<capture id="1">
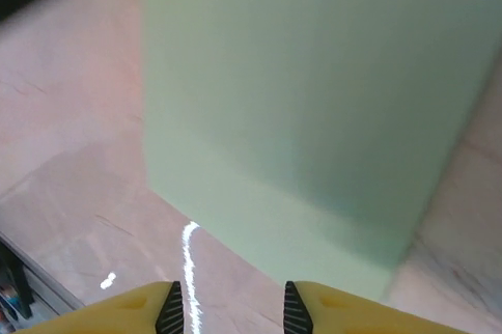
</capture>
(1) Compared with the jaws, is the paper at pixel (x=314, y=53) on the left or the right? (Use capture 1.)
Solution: right
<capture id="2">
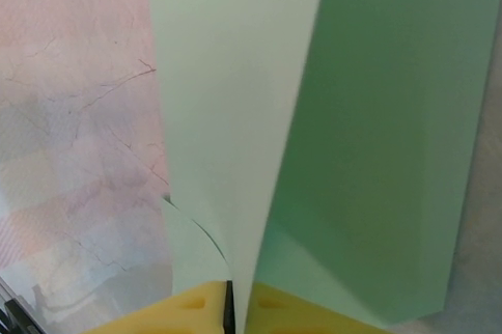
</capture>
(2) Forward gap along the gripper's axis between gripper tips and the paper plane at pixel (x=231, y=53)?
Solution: approximately 3.8 cm
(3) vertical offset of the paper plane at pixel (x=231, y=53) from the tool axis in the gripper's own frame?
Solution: 4.8 cm up
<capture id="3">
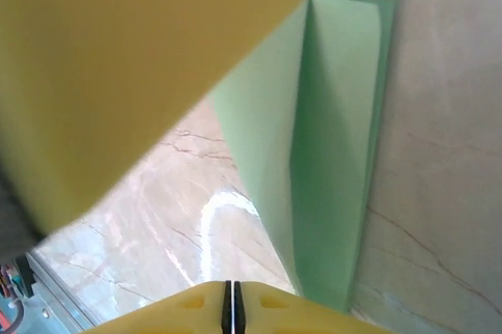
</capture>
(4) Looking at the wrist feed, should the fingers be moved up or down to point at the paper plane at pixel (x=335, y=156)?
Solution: up
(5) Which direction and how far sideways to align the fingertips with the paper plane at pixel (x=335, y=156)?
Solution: 1.9 cm to the right
